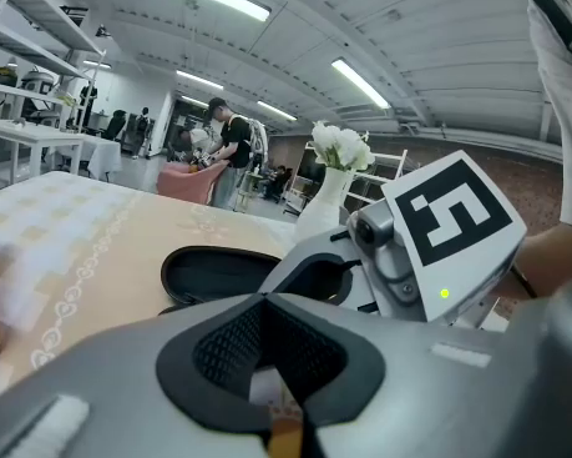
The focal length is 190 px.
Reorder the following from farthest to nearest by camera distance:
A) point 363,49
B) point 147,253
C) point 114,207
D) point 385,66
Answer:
point 385,66 → point 363,49 → point 114,207 → point 147,253

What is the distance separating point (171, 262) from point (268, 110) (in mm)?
5635

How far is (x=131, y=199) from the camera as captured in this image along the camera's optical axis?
332mm

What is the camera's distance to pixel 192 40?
2.048m

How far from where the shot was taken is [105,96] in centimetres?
301.7

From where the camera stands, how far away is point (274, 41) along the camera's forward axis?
2154 millimetres

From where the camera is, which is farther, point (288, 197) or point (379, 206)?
point (288, 197)

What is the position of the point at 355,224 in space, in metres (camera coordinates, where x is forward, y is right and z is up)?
(0.146, 0.055, 0.003)

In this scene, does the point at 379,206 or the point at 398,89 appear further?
the point at 398,89

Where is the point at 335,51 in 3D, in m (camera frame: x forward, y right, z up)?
(2.066, 0.839, 2.604)

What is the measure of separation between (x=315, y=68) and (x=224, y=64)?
215.1 centimetres

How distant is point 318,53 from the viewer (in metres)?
2.211

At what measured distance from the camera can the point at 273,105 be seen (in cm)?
441.1

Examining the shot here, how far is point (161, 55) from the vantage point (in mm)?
2891

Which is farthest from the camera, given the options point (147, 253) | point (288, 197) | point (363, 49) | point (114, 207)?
point (288, 197)

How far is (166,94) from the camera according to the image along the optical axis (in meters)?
3.891

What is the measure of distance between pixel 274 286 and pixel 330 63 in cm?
365.0

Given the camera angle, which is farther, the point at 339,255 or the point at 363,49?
the point at 363,49

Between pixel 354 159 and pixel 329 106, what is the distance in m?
4.573

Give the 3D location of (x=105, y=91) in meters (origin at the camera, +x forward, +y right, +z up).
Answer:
(2.941, -5.020, 3.715)

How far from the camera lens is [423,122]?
110.59 inches

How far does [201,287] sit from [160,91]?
636.4 centimetres

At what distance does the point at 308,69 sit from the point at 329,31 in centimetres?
125.4
